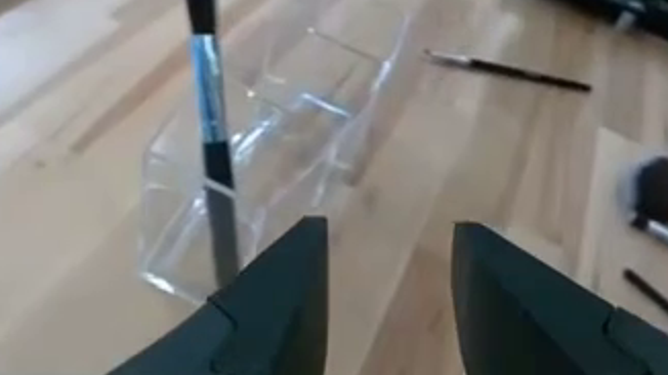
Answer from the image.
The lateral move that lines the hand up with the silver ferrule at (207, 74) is 6.8 cm left.
